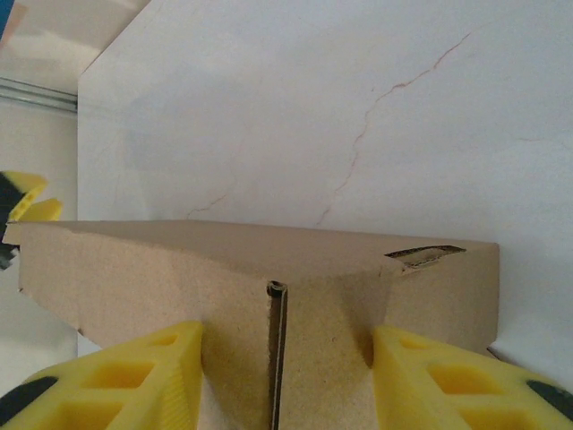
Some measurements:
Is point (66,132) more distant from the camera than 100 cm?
nope
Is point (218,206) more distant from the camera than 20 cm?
yep
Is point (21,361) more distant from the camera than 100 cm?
nope
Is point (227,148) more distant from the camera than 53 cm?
nope
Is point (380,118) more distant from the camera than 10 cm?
yep
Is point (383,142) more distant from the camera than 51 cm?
nope
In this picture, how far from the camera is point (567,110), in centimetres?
about 16.2 cm
